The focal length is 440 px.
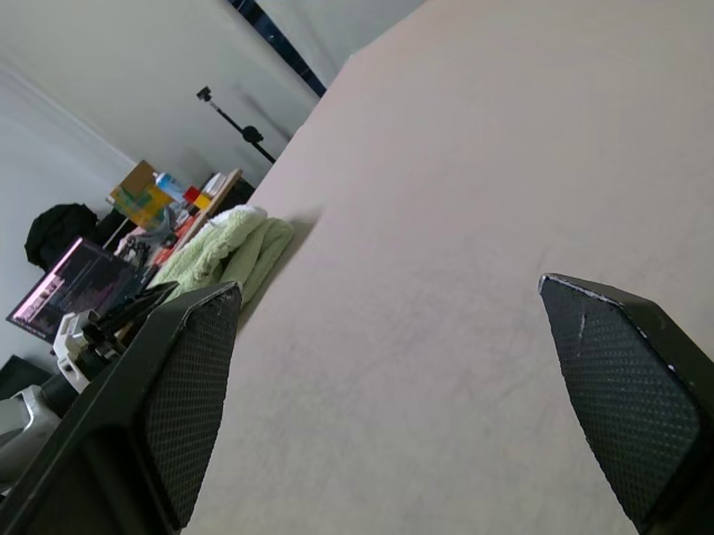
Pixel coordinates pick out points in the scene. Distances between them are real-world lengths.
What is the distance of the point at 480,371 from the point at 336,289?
15.1 cm

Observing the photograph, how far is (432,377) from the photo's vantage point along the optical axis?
0.194 meters

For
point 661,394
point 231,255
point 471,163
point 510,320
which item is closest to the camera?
point 661,394

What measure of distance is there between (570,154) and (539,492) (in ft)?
0.522

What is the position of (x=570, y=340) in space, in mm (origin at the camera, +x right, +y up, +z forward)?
(44, -15, 89)

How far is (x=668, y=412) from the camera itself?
0.062 meters

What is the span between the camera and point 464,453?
160 millimetres

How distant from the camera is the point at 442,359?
0.643 feet

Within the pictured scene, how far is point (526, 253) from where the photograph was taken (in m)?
0.199

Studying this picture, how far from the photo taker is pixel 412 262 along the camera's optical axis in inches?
10.31

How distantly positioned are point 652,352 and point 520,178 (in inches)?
7.28

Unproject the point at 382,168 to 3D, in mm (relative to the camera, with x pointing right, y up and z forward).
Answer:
(26, 87, 390)

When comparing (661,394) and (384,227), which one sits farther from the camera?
(384,227)

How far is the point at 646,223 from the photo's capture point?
0.165m

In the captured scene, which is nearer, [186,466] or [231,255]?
[186,466]

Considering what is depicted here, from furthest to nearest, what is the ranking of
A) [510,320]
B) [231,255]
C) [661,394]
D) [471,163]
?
[231,255]
[471,163]
[510,320]
[661,394]

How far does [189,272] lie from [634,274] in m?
0.393

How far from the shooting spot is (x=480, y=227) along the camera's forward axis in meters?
0.234

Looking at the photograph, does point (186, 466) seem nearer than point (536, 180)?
Yes

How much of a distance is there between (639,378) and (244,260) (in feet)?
1.304

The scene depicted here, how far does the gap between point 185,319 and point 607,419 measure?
2.93 inches

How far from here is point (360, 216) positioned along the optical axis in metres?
0.359

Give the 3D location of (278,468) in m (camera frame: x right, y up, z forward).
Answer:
(-0.040, -0.109, 0.234)
